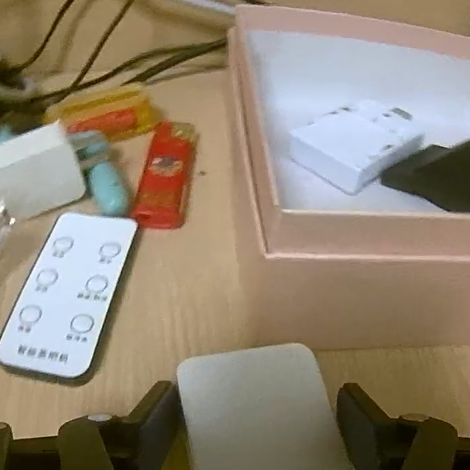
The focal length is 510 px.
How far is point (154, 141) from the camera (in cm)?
26.7
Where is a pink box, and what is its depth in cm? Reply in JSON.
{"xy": [454, 297], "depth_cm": 17.4}
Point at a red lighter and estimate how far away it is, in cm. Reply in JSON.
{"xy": [164, 177], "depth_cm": 24.5}
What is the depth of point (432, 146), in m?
0.284
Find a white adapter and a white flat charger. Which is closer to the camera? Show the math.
White adapter: pixel (354, 147), depth ~ 26.8 cm
White flat charger: pixel (264, 430), depth ~ 12.7 cm
Comparison: 12.7 < 26.8
Answer: white flat charger
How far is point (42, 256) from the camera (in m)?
0.205
